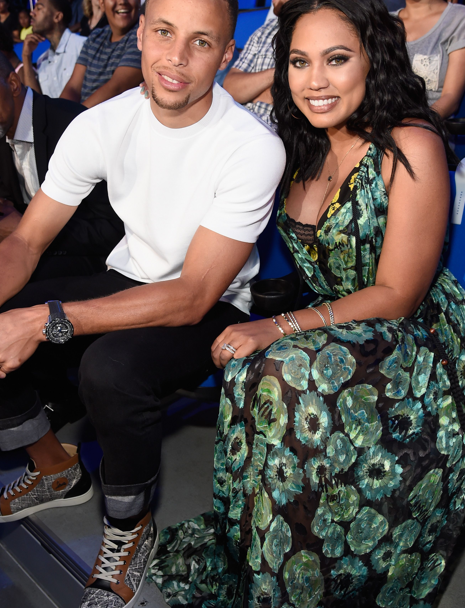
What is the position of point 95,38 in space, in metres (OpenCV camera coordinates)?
(-0.77, -1.49, 3.23)

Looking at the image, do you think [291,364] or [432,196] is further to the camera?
[432,196]

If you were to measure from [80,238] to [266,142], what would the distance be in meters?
0.69

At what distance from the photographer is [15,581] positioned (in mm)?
1423

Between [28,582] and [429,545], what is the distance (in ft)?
3.14

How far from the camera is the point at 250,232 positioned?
129 cm

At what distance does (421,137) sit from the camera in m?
1.21

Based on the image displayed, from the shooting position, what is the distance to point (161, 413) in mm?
1332

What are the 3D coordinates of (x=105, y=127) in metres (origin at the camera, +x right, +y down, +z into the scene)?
(-0.31, -0.44, 1.42)

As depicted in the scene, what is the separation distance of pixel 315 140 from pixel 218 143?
244mm

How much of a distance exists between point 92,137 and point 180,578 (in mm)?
1049

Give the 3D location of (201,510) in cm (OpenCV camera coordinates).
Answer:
(-8, 53, 149)

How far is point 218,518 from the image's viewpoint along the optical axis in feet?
4.01

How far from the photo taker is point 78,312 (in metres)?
1.24

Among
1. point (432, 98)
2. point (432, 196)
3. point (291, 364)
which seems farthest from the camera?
point (432, 98)

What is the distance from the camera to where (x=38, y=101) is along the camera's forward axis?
1.92 meters

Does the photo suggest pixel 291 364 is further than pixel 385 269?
No

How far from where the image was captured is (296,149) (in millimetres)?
1424

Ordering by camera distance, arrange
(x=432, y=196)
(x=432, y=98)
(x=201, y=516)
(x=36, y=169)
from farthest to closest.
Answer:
(x=432, y=98)
(x=36, y=169)
(x=201, y=516)
(x=432, y=196)

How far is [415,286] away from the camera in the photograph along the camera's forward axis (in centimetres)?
120

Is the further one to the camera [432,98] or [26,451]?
[432,98]

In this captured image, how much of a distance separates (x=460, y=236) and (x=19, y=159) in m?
1.45

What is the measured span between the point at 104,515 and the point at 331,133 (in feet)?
3.35
